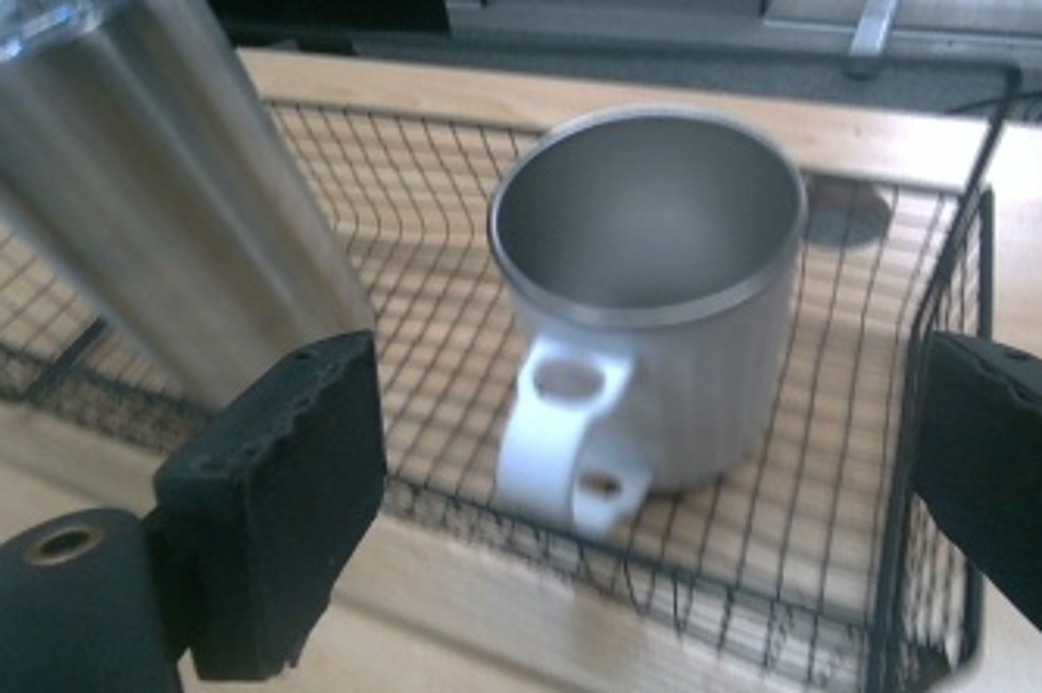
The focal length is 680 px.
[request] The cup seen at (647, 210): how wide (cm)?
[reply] 7.3 centimetres
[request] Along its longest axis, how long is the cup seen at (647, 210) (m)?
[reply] Roughly 0.126 metres.
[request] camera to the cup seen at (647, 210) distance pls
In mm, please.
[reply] The cup seen at (647, 210) sits about 231 millimetres away.
